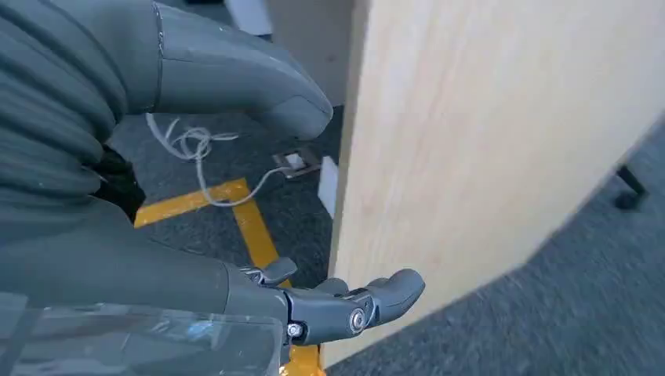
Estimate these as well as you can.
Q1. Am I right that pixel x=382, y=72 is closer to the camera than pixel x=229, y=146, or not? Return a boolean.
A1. True

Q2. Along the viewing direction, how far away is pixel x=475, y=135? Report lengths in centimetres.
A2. Approximately 32.5cm.

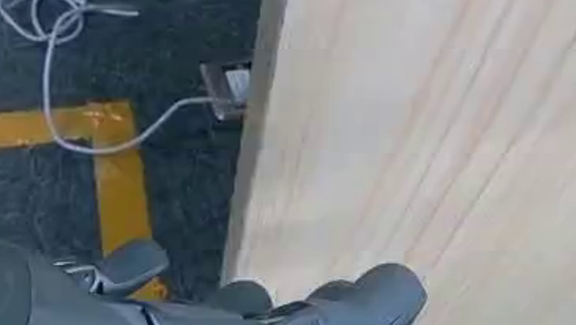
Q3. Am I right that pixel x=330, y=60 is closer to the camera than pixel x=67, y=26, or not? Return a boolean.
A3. True

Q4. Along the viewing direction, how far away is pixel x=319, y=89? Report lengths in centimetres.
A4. Approximately 17.9cm.

